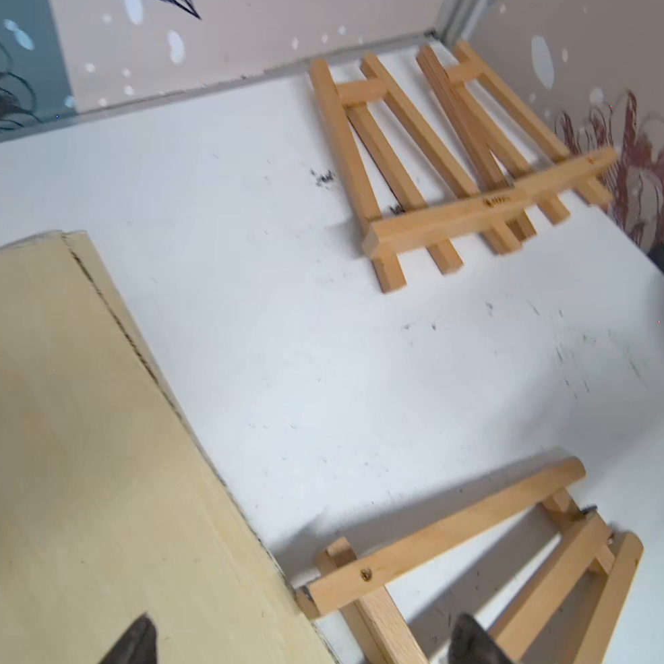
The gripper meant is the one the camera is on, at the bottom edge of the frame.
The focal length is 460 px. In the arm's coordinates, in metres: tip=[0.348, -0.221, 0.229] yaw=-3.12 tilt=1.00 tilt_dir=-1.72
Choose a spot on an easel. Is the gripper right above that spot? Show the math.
Easel: at (352, 592)
Going straight down, the gripper lands at: (215, 642)
Offset right in the picture ≈ 0.077 m
Offset up in the picture ≈ 0.025 m
Picture right, in the arm's axes = (cos(yaw), sin(yaw)) = (cos(-3.12), sin(-3.12)) = (-1.000, -0.022)
Picture up, in the arm's axes = (-sin(yaw), cos(yaw)) = (0.022, -1.000)
Move = offset right × picture right + offset up × picture up = 0.077 × (-1.000, -0.022) + 0.025 × (0.022, -1.000) = (-0.076, -0.027) m
New position = tip + move = (0.348, -0.221) + (-0.076, -0.027) = (0.272, -0.248) m
Length of the move = √((-0.076)² + (-0.027)²) = 0.081 m
Lined up (within 0.02 m)? 0.081 ≥ 0.02, so no
